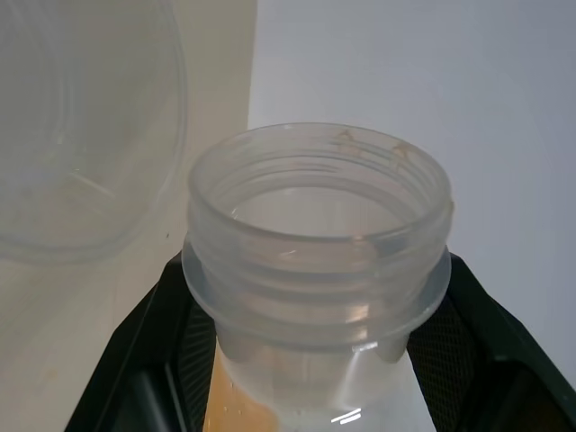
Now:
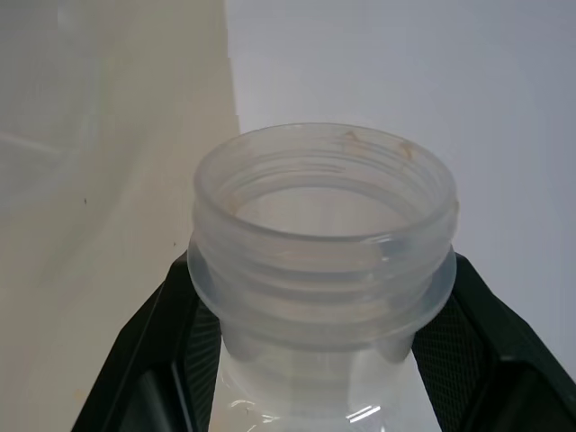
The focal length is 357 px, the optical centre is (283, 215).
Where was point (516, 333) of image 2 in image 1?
on the gripper
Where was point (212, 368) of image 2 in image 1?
on the gripper
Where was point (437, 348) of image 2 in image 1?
on the gripper
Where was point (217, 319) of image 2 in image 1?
on the gripper
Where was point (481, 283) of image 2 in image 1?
on the gripper
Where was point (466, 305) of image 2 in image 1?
on the gripper
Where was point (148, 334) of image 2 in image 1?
on the gripper
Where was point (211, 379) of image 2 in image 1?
on the gripper
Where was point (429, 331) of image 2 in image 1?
on the gripper
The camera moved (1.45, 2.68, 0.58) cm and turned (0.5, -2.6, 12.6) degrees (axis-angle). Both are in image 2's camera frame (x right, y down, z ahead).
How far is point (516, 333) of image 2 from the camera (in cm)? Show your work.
Same point in image 1: it moves with the camera, so can't triangulate
Depth by eye ≈ 6.1 cm
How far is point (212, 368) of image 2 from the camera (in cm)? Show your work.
Same point in image 1: it moves with the camera, so can't triangulate
Depth by eye ≈ 7.2 cm
